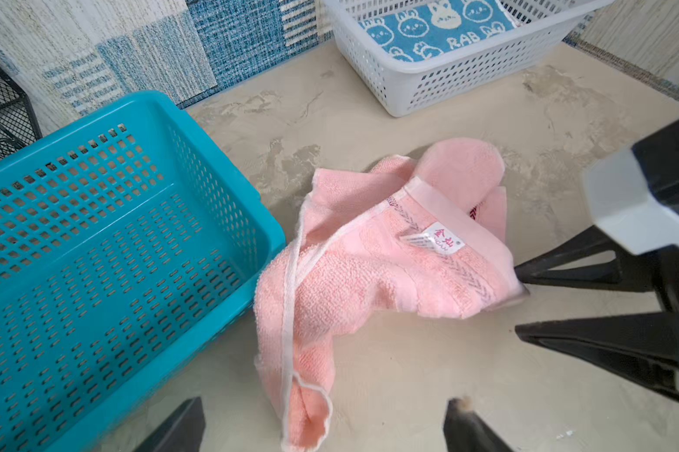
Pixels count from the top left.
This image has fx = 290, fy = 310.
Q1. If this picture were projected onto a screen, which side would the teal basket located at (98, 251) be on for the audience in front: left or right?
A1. left

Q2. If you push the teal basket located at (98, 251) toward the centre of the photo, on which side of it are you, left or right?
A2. left

